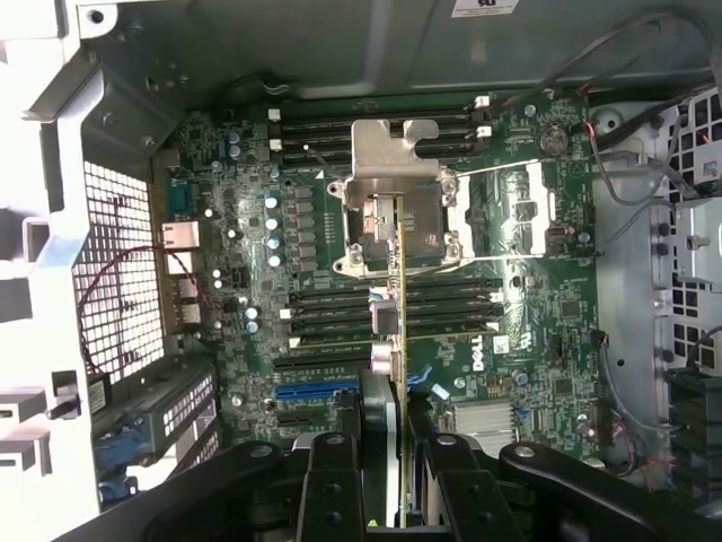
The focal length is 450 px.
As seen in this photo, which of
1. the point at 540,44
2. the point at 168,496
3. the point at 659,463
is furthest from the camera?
the point at 659,463

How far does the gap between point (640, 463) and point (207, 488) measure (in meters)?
0.36

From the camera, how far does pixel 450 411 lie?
1.079 feet

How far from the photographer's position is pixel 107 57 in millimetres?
185

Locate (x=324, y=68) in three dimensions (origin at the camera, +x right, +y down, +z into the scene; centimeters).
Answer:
(-2.2, -12.8, 27.2)

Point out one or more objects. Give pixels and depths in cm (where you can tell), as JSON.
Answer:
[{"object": "socket", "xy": [424, 223], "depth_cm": 31.9}, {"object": "gpu", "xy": [398, 306]}]

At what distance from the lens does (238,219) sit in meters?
0.32

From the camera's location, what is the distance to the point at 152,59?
228 millimetres

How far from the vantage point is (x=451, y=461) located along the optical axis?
98mm

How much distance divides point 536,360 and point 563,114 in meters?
0.18

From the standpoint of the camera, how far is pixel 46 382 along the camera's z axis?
0.569 feet

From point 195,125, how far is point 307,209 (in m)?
0.10

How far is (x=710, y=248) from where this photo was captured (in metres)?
0.25

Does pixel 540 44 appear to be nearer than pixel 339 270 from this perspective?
Yes

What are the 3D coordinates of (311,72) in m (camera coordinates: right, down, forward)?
(-0.030, -0.129, 0.279)

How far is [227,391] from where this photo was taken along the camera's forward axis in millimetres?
326

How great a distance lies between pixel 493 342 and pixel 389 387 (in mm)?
200

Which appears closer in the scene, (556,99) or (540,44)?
(540,44)
